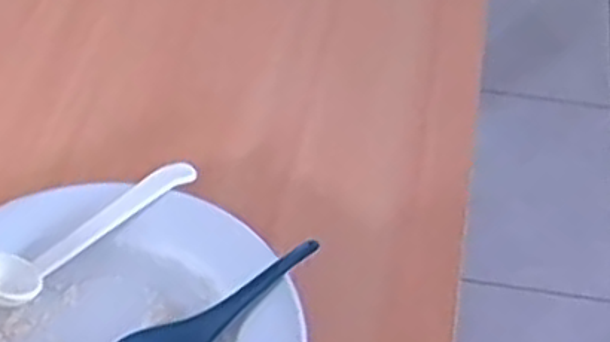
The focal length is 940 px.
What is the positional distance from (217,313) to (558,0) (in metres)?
1.567

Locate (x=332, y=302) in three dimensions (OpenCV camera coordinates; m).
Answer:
(0.012, 0.056, 0.396)

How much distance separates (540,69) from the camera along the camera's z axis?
65.86 inches

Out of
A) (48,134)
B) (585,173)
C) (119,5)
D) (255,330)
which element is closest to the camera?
(255,330)

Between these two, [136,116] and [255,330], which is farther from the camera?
[136,116]

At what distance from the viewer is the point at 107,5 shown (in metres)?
0.512

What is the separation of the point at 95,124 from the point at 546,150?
1.072 metres

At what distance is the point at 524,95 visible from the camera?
1521 millimetres

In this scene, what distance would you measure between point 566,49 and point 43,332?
152.6cm

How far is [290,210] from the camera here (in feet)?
1.415

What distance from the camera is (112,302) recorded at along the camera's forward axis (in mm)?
381

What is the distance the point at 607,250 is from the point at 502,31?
0.542 meters

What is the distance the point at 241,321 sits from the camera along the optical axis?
0.373 metres

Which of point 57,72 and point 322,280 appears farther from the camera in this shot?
point 57,72

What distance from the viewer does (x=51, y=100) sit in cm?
47.3

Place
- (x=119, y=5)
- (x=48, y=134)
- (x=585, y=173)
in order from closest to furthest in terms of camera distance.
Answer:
(x=48, y=134) → (x=119, y=5) → (x=585, y=173)

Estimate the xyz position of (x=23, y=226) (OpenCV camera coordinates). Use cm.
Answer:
(-11.7, 2.3, 39.5)

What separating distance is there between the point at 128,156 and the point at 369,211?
0.119 meters

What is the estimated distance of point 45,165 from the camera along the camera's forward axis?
1.472 feet

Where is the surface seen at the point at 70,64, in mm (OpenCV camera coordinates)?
(-118, -53, 486)

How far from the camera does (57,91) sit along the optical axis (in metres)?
0.477
